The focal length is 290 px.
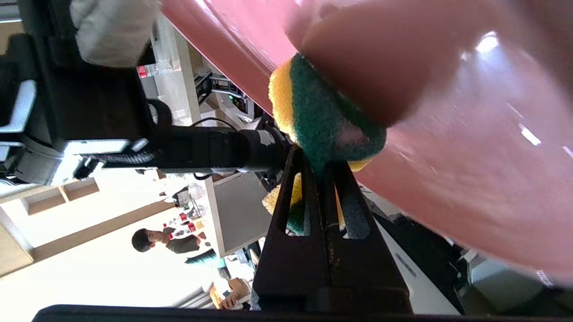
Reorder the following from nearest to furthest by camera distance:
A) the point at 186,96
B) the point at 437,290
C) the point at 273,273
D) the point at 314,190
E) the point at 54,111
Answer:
1. the point at 273,273
2. the point at 314,190
3. the point at 54,111
4. the point at 437,290
5. the point at 186,96

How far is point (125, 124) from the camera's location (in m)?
0.173

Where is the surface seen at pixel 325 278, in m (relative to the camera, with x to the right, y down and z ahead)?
(0.010, 0.032, 0.076)

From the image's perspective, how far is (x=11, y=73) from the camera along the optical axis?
155 mm

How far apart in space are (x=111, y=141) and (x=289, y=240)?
134 millimetres

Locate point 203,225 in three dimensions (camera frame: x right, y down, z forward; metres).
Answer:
(-0.492, 0.382, 1.672)

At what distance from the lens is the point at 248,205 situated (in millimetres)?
1967

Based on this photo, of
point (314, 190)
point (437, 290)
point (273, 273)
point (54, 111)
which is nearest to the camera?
point (273, 273)

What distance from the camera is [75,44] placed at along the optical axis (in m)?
0.156

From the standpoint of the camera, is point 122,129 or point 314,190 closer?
point 314,190

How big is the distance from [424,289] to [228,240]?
4.669 ft

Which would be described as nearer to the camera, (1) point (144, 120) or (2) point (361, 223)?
(2) point (361, 223)

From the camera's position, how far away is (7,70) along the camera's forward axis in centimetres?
15.4

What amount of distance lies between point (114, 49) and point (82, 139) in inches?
2.06

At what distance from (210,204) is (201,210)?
0.212 meters

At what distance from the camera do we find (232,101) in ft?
7.617

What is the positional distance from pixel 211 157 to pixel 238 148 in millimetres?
57

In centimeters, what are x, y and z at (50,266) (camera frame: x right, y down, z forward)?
(-241.4, 109.0, 287.9)

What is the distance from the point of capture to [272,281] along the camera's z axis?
7.7cm

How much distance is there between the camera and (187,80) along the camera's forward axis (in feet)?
3.568

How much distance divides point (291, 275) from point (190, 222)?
5.651 ft

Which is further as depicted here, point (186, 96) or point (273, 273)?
point (186, 96)

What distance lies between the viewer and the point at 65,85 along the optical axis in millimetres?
158
